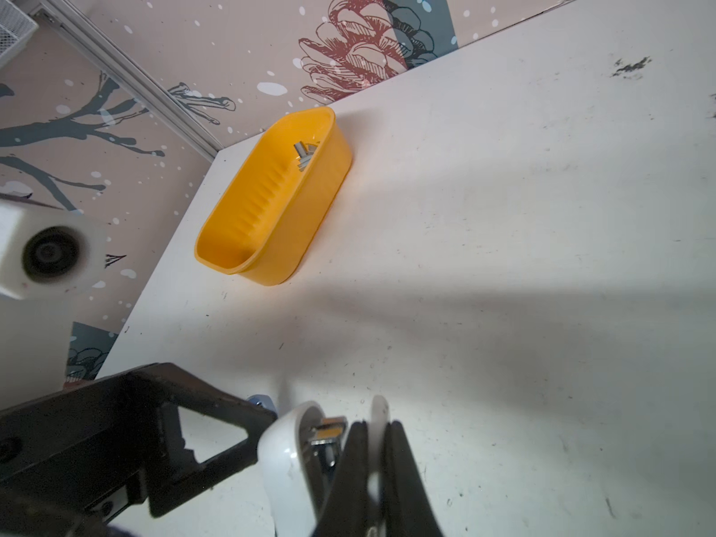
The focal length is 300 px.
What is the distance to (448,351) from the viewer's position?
0.796 ft

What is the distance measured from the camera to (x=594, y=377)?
0.184 meters

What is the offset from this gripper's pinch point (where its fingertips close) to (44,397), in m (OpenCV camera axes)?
(-0.129, -0.001, 0.034)

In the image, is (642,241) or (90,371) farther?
(90,371)

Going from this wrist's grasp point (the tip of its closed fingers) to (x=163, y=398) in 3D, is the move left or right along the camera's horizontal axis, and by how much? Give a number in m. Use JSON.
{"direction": "left", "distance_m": 0.099}

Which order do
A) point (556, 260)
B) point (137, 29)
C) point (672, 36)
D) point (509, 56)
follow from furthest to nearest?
point (137, 29)
point (509, 56)
point (672, 36)
point (556, 260)

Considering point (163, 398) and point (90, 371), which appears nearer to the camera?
point (163, 398)

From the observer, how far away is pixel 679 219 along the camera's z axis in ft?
0.635

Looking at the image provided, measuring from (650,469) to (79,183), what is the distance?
871 mm

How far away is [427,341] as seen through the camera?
0.256m

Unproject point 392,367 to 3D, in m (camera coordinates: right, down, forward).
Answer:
(0.031, 0.080, 0.264)

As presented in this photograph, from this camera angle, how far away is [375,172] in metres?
0.397

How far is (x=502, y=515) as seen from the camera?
18.1cm

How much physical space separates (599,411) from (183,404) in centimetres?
23.3

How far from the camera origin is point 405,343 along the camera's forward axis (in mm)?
266

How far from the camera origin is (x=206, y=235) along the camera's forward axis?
0.438 meters

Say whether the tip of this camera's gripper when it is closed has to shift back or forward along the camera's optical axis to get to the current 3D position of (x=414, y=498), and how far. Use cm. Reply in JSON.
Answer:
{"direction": "back", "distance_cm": 3.0}

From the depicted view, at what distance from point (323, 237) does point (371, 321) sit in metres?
0.144

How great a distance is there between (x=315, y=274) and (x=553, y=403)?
0.265m

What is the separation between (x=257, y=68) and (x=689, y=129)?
64.1cm

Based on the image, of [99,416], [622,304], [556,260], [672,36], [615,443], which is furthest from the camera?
[672,36]

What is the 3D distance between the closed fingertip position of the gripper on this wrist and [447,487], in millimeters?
152

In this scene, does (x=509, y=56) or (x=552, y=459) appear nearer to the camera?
(x=552, y=459)

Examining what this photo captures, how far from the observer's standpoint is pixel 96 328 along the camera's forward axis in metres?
0.628

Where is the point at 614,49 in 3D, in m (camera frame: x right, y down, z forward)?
(0.256, -0.204, 0.280)

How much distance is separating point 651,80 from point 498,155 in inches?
5.26

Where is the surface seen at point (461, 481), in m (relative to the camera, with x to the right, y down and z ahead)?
(0.070, 0.134, 0.201)
